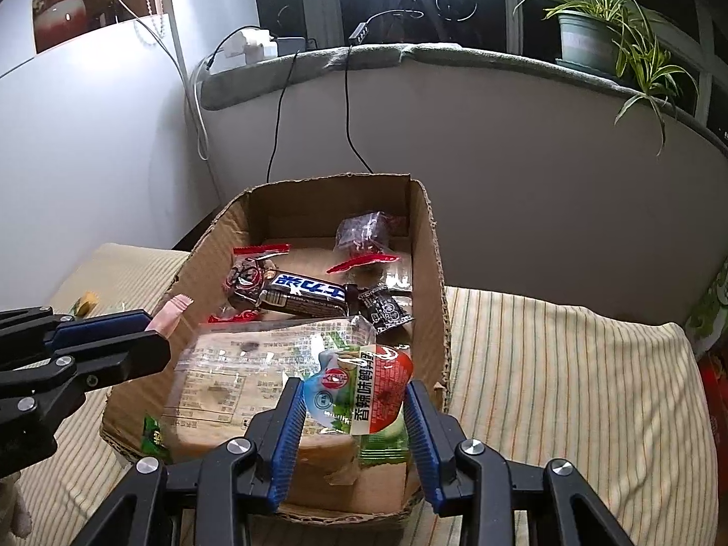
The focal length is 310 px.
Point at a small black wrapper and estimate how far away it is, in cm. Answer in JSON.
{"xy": [379, 306], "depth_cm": 22.3}
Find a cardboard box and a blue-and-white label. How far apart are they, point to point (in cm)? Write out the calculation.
Cardboard box: pixel (298, 210), depth ≈ 29.5 cm
Blue-and-white label: pixel (317, 288), depth ≈ 22.4 cm
Gap across the image ≈ 8.7 cm
Depth gap = 29.5 - 22.4 = 7.1 cm
Straight-line distance = √(gap across the image² + depth gap²) = √(8.7² + 7.1²) = 11.2 cm
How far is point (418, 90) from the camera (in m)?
0.375
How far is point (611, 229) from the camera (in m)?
0.390
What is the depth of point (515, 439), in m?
0.156
